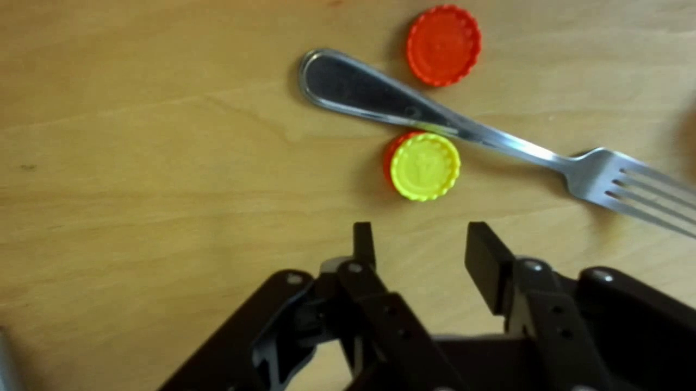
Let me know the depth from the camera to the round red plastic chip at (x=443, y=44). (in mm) 168 mm.
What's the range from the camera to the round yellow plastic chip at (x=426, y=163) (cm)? 18.4 cm.
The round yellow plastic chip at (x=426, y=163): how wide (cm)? 3.2 cm.
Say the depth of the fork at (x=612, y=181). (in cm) 20.1 cm.
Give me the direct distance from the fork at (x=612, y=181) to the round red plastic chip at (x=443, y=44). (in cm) 11.3 cm.
